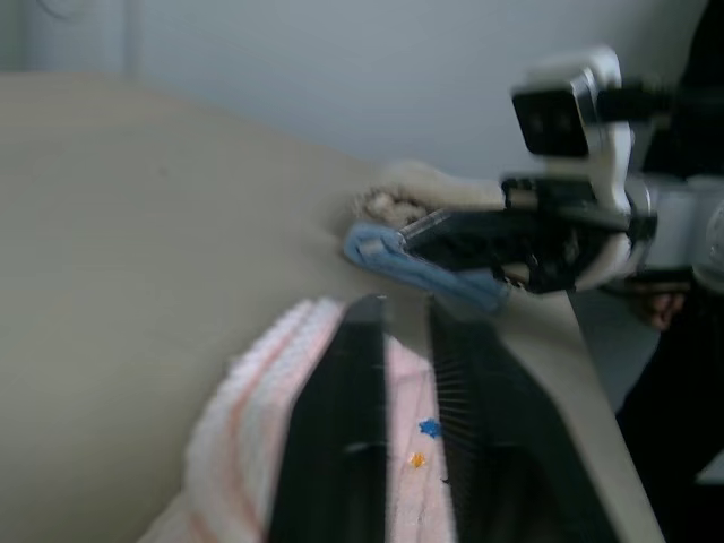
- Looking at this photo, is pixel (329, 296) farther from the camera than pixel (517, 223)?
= Yes
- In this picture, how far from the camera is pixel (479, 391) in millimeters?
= 66
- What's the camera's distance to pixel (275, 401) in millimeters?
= 221
